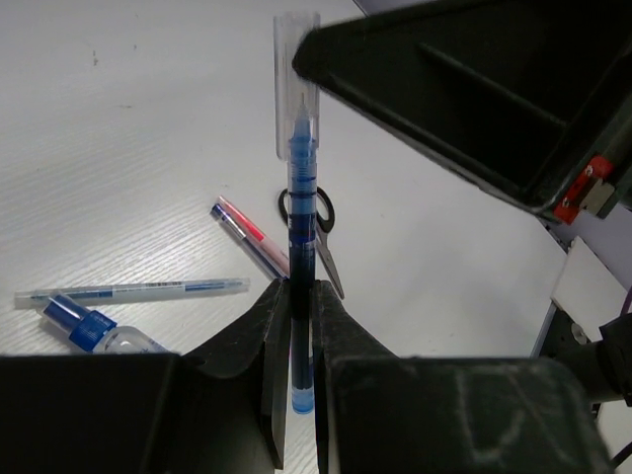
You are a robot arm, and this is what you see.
farther from camera: the point at column 352, row 189 than the point at column 392, row 22? Reply YES or NO.
Answer: YES.
Depth estimate for the blue-capped bottle @ column 82, row 324, please.
Answer: Approx. 23.3 centimeters.
the depth at the red pen @ column 249, row 233?
Answer: Approx. 34.0 centimeters.
The thin blue pen @ column 299, row 208 is how far from the camera?
Answer: Approx. 13.9 centimeters.
Between the point at column 600, row 407 and the point at column 322, row 19, what's closest to the camera?
Answer: The point at column 600, row 407.
In this picture, how far from the camera is the point at column 292, row 205?
Answer: Approx. 14.0 centimeters.
I'd like to know how much farther the point at column 578, row 328 is than the point at column 145, row 136 from where the camera is.
Answer: Approx. 18.5 centimeters.
